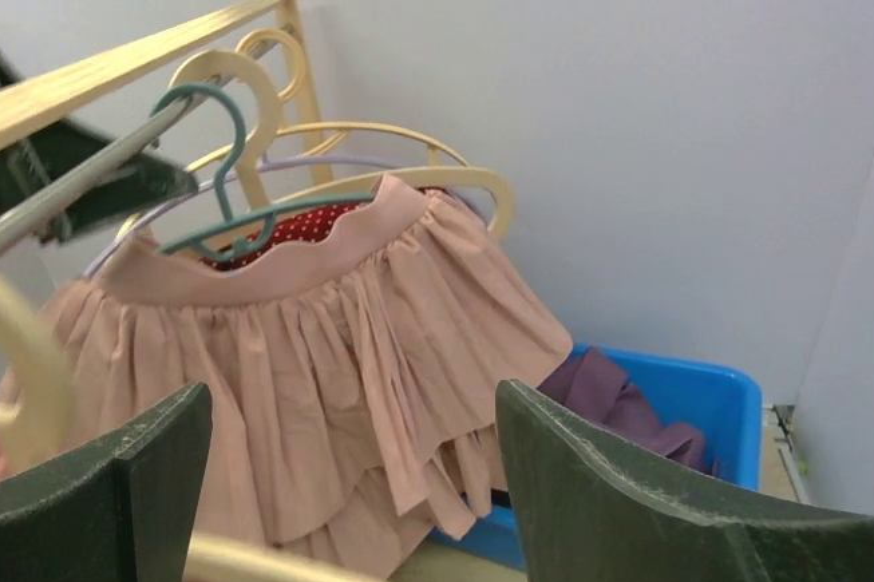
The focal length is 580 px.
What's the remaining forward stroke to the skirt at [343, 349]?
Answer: Around 7.0 inches forward.
